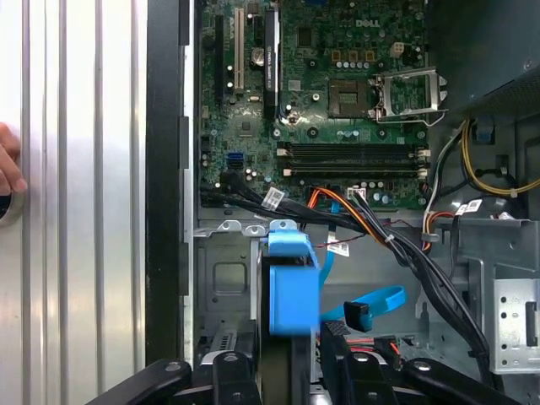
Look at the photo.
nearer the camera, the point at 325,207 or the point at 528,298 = The point at 528,298.
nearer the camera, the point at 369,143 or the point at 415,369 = The point at 415,369.
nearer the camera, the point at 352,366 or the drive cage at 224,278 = The point at 352,366.
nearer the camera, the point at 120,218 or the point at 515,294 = The point at 515,294.
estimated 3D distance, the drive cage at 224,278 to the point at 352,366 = 11 inches.
